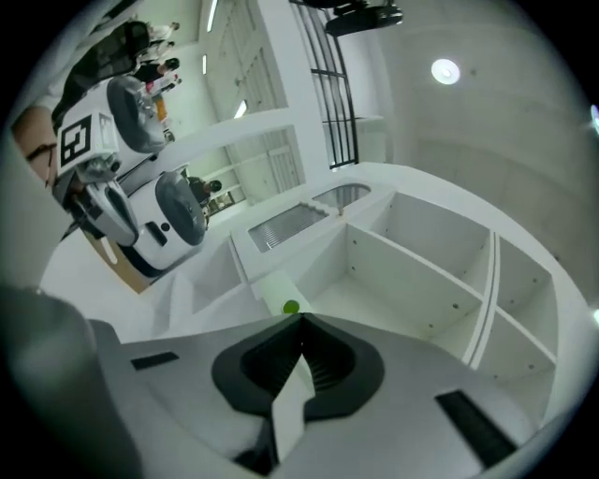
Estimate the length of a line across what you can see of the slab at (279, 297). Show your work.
Real size ≈ 6.0 cm
Endpoints: (267, 307), (296, 286)
Apparent size = √((296 - 267)² + (307 - 286)²) = 36 px
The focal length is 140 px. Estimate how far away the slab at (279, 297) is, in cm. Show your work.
Depth = focal length · real size / apparent size = 140 · 6.0 / 36 = 23.3 cm
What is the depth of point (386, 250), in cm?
32.8
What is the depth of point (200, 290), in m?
0.516
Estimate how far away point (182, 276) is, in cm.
44.0
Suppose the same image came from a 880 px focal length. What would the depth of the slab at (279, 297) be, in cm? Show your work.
Depth = focal length · real size / apparent size = 880 · 6.0 / 36 = 146.7 cm
